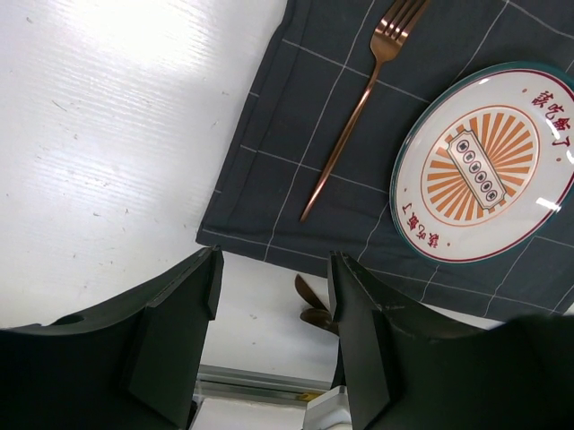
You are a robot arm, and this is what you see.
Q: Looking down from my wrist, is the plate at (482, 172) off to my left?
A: nope
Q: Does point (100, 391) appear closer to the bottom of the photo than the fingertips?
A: yep
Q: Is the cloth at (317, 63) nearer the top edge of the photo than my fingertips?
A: yep
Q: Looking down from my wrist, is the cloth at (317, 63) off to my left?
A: nope
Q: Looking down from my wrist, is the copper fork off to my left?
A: nope
